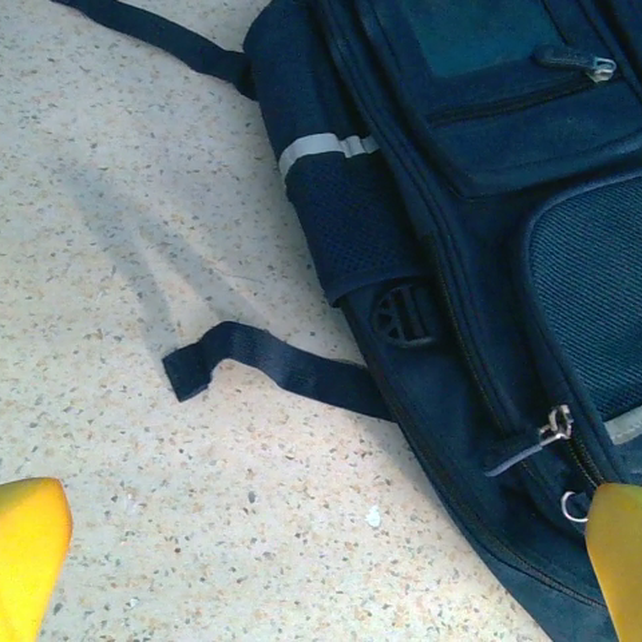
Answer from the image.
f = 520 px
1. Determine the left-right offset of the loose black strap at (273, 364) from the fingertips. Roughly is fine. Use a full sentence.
The sideways correction needed to align the end effector with the loose black strap at (273, 364) is 28 millimetres to the left.
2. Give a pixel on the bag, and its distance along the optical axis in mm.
(494, 201), 246 millimetres
